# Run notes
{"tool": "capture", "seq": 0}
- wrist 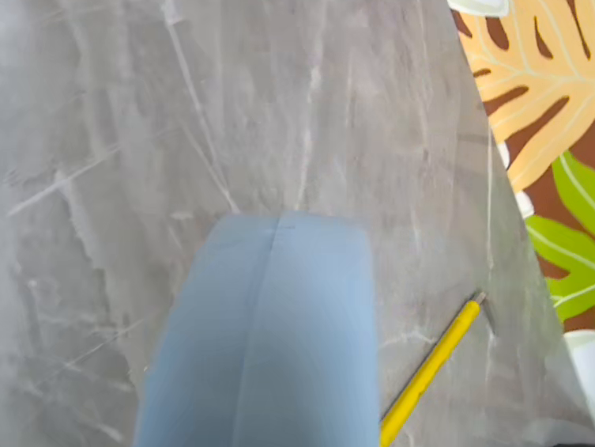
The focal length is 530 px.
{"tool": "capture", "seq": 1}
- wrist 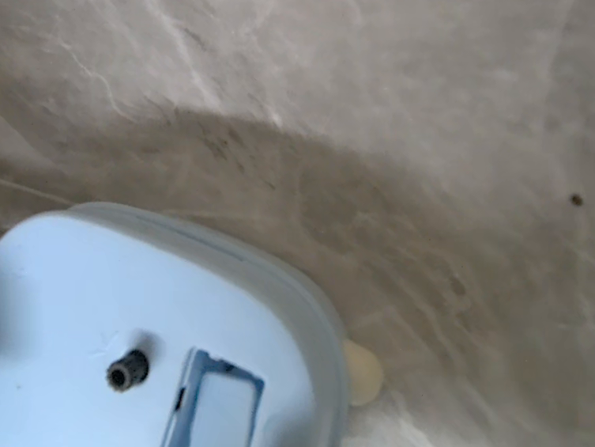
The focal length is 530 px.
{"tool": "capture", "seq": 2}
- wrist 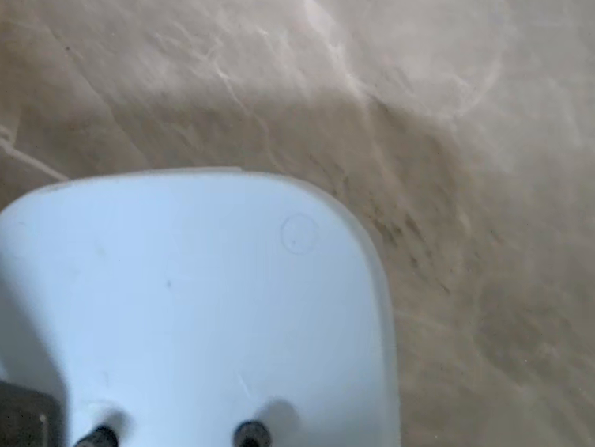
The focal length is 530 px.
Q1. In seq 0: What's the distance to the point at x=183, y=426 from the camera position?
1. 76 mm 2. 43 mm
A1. 1

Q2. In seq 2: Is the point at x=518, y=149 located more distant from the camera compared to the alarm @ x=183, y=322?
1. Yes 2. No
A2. 1

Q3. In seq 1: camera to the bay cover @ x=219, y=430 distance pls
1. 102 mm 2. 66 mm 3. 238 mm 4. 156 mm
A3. 1

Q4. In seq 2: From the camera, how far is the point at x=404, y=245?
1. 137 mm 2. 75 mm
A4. 1

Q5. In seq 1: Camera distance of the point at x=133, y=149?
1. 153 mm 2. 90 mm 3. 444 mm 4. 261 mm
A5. 1

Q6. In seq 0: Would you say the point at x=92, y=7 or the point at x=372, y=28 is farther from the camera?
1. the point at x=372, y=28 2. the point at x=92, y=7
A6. 1

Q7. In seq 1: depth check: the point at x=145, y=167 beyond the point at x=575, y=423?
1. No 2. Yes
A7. 2

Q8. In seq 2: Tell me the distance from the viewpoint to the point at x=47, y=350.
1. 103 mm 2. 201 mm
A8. 1

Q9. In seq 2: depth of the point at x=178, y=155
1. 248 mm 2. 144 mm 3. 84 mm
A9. 2

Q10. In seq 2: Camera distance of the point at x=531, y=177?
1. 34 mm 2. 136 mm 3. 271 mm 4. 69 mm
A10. 2

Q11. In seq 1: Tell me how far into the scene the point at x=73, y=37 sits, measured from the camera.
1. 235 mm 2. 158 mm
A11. 2

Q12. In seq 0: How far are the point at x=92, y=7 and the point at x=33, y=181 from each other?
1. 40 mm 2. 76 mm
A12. 2

